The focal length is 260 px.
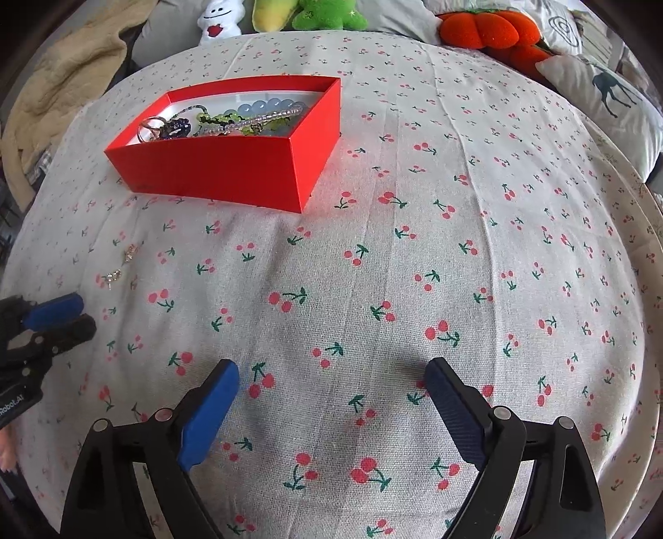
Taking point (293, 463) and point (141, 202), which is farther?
point (141, 202)

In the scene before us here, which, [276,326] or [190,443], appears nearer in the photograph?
[190,443]

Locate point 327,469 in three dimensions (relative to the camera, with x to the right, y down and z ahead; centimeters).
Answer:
(-0.2, 7.5, 8.9)

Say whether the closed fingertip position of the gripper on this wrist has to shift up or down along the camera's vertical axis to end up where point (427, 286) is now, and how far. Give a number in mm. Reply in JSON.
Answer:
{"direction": "up", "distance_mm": 39}

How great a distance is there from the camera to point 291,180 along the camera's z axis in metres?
0.127

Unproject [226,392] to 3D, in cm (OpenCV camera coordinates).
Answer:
(-4.3, 4.1, 9.2)

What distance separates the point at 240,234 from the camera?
0.468 feet

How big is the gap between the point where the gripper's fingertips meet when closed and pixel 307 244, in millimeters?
64

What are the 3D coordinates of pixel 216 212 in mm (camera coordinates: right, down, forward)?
(-77, -53, 151)

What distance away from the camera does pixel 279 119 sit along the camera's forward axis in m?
0.135

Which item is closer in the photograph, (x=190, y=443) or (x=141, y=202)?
(x=190, y=443)

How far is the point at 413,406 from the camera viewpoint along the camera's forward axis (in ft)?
0.340

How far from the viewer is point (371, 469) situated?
0.291 ft

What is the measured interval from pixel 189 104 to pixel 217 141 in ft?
0.413

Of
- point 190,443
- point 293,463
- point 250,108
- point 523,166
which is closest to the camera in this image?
point 190,443

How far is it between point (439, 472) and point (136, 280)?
0.671ft

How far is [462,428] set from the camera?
6.9 centimetres

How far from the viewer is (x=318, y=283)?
0.417 feet

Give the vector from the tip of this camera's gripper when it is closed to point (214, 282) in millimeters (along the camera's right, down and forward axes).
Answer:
(-66, -42, 1)

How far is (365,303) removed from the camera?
12.3 cm

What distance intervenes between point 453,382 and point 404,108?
0.252m

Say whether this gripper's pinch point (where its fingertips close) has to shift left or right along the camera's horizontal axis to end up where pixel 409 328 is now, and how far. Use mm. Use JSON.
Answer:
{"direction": "right", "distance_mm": 36}

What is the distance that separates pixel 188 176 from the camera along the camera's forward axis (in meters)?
0.139

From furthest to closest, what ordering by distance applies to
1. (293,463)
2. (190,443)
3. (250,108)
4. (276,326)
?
(250,108) > (276,326) > (293,463) > (190,443)

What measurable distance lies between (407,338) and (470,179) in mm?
137

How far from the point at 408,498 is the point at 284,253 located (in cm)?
13.8

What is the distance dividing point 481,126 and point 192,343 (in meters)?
0.331
